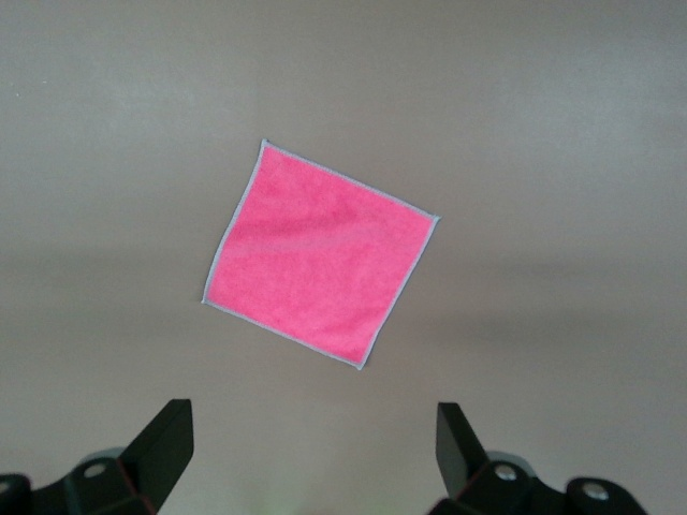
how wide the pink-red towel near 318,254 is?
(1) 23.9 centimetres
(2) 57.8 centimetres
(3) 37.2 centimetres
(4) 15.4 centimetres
(1) 23.9 centimetres
